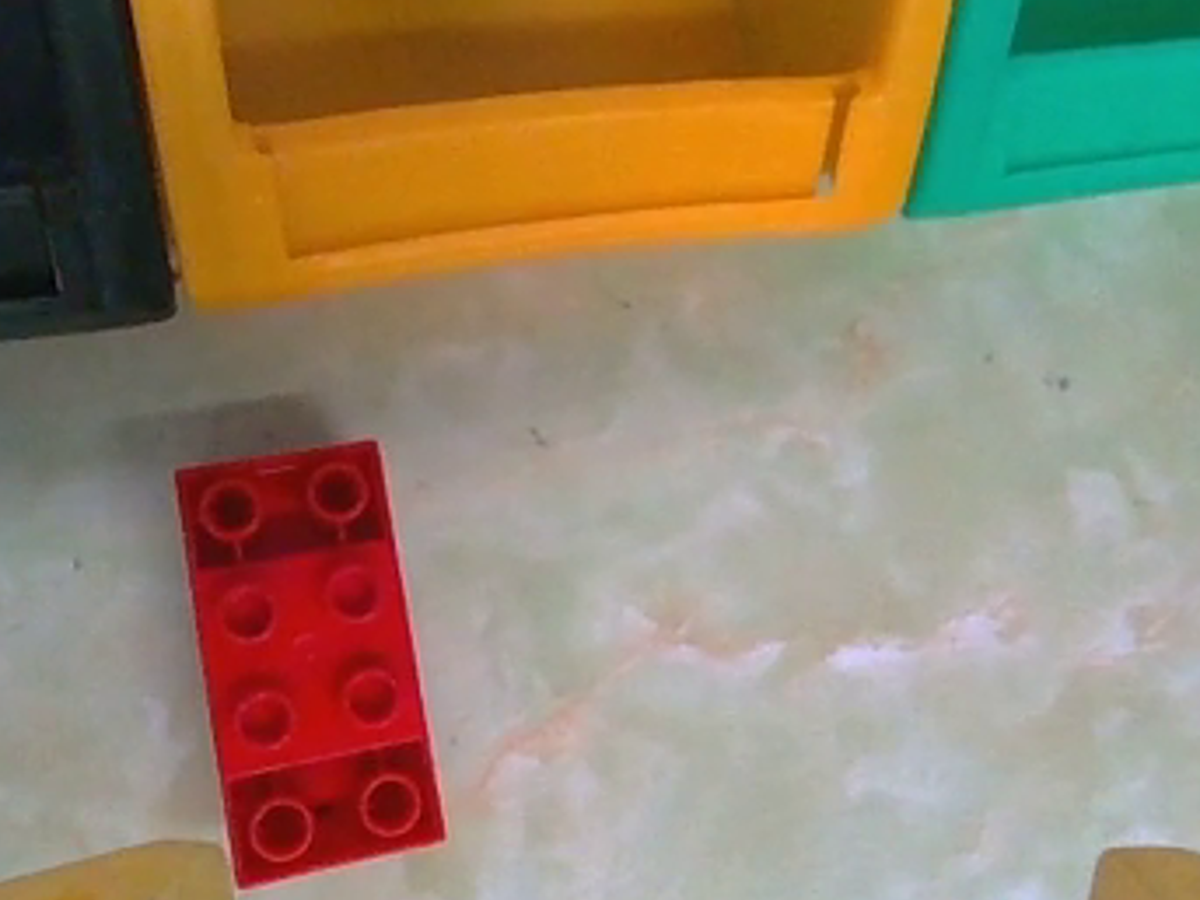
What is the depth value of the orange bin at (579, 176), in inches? Roughly 8.5in.
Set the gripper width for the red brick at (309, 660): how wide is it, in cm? I'd estimate 3.2cm.
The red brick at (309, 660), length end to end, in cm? It's about 6.3cm long.
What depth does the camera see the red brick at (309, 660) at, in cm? Somewhere near 21.0cm.
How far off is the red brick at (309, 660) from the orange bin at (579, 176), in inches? I'd say 3.4in.
